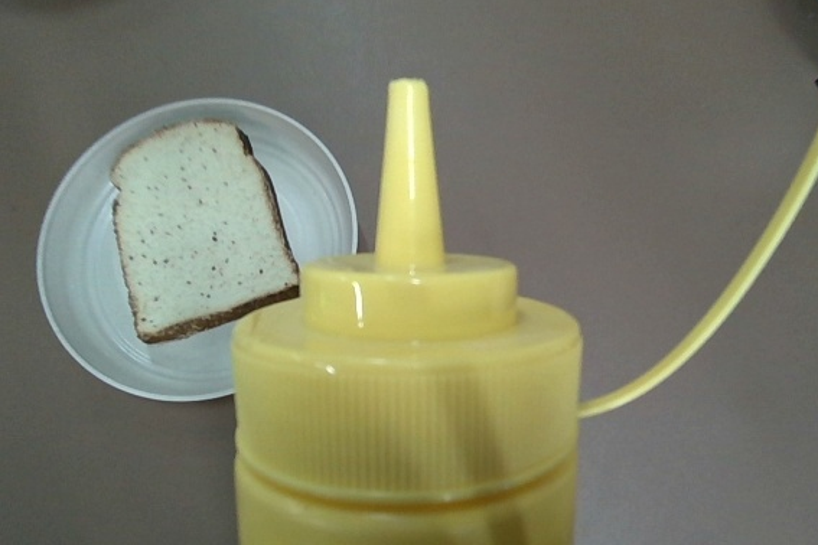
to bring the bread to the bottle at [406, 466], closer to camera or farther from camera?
closer
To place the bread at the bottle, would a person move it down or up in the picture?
down
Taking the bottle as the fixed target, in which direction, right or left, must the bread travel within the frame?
right
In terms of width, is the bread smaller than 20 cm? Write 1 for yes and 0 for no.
1
